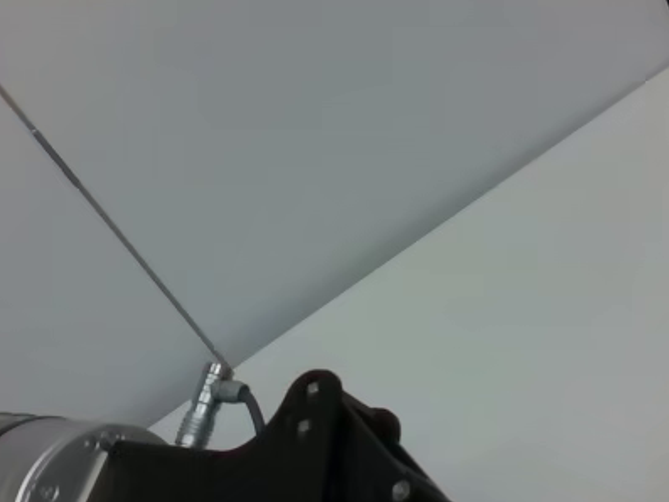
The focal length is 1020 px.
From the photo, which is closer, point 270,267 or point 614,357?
point 614,357

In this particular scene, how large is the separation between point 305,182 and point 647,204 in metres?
0.23

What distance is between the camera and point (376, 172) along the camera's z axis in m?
0.73

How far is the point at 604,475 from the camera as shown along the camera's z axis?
1.589ft

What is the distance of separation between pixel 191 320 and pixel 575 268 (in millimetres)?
280

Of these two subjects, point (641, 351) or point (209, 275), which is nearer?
point (641, 351)

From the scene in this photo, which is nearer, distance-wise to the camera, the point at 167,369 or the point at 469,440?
the point at 469,440

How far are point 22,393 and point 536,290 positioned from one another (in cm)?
36.3

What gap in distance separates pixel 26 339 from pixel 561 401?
372 millimetres

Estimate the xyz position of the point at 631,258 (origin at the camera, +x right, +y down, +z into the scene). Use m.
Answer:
(0.173, 0.004, 0.596)

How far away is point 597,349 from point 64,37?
0.37 m

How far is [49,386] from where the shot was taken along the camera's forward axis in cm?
72.1

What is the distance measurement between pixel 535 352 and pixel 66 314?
0.33m

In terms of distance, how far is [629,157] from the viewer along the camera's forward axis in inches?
26.71

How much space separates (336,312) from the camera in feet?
2.33

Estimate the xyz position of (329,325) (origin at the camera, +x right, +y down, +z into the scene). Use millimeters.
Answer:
(-3, 52, 702)

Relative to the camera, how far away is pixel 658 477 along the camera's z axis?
46.8 cm

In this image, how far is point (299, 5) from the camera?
2.184 feet

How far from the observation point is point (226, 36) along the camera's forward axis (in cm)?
65.9

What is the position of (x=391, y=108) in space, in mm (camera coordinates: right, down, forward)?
(40, -99, 712)

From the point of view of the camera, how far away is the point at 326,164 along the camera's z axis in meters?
0.71
